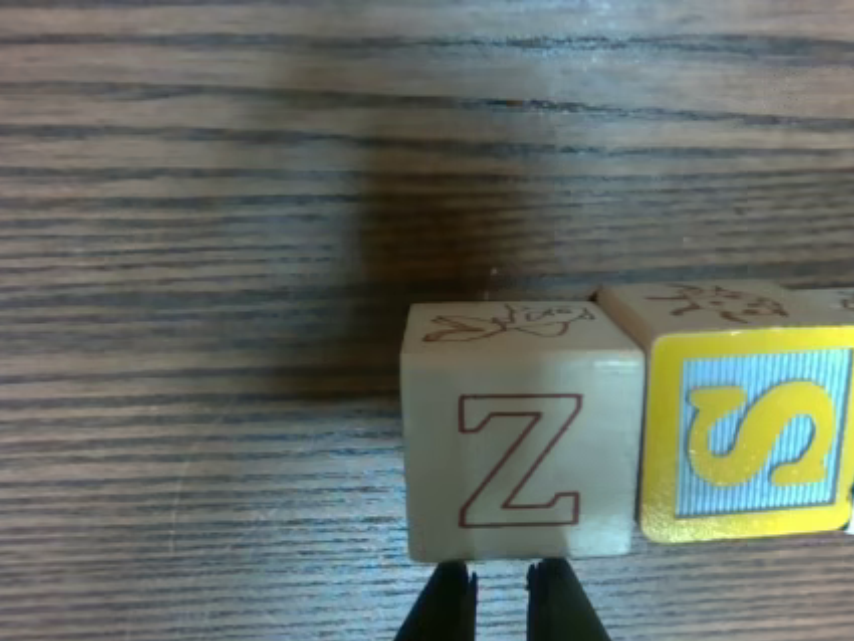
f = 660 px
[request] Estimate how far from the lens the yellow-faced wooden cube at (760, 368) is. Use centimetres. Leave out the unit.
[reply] 8.0
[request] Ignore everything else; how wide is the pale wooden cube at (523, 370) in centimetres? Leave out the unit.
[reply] 2.8
